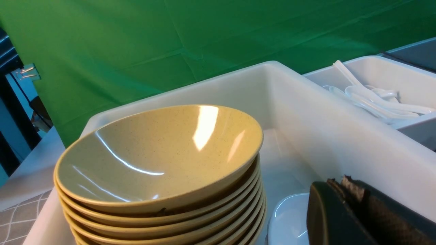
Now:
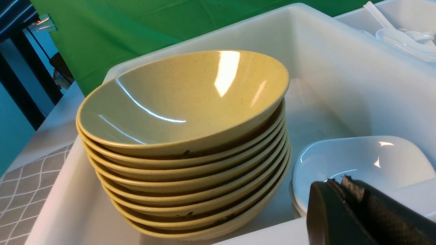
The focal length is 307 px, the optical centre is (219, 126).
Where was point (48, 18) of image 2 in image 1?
[33, 67]
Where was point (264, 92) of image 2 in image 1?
[241, 146]
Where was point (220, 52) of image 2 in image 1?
[199, 107]
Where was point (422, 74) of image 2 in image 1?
[383, 133]
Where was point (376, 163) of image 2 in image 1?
hidden
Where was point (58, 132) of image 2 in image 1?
[32, 180]
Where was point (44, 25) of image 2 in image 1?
[27, 74]
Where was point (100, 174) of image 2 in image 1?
[75, 230]
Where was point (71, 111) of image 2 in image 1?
[48, 157]
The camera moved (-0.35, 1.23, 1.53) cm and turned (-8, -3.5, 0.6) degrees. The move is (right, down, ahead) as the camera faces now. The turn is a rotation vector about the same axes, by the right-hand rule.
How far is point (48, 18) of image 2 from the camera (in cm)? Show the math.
Match in image 1: (33, 67)
Lens distortion: small
Corrected for the turn = (33, 67) rotated by (8, 3.5, -0.6) degrees = (51, 26)
Disparity in y = 26 − 18 = 8 px, too small to triangulate
Depth ≈ 64.1 cm
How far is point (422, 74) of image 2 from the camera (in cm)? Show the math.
Match in image 1: (383, 133)
Lens distortion: small
Corrected for the turn = (383, 133) rotated by (8, 3.5, -0.6) degrees = (409, 88)
Disparity in y = 88 − 74 = 14 px
Pixels from centre = 88 − 126 = -38 px
Depth = (focal length × move down − pixels from centre × move ahead) ÷ disparity = (307 × 1.23 − (-38) × 1.53) ÷ 14 = (377.61 − (-58.14)) ÷ 14 = 435.75 ÷ 14 = 31.1 cm
